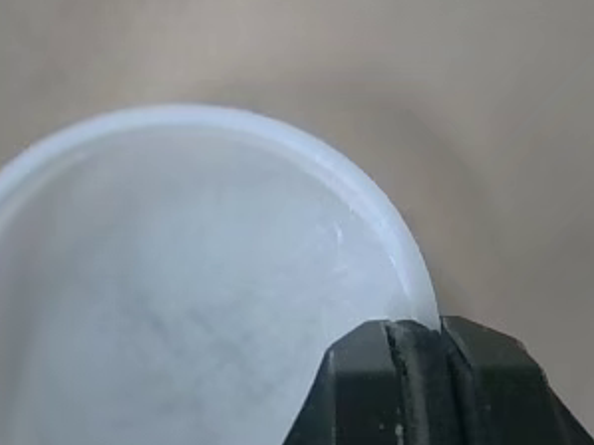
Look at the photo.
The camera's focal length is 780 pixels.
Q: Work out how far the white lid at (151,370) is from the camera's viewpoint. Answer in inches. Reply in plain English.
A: I'd say 4 inches.
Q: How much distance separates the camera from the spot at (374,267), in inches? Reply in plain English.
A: Maybe 4 inches.
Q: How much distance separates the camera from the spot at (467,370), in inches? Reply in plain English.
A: Close to 3 inches.
